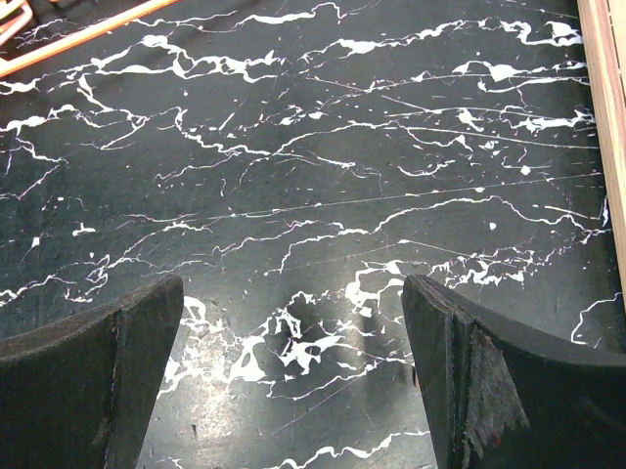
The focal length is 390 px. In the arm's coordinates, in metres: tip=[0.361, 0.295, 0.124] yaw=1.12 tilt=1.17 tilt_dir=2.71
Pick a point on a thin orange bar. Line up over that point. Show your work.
Thin orange bar: pixel (55, 48)
Spot straight below the gripper: (303, 310)
Gap right in the image ~ -0.177 m
Gap up in the image ~ 0.184 m
Image right, in the arm's axes = (cos(yaw), sin(yaw)) = (cos(1.12), sin(1.12)) = (0.436, 0.900)
Image up, in the arm's axes = (-sin(yaw), cos(yaw)) = (-0.900, 0.436)
Move = gap right * image right + gap up * image up = -0.177 * (0.436, 0.900) + 0.184 * (-0.900, 0.436) = (-0.243, -0.079) m
Target = tip + move = (0.361, 0.295) + (-0.243, -0.079) = (0.118, 0.216) m
Distance to move = sqrt((-0.243)**2 + (-0.079)**2) = 0.256 m
Already lined up (within 0.02 m)? 0.256 >= 0.02, so no
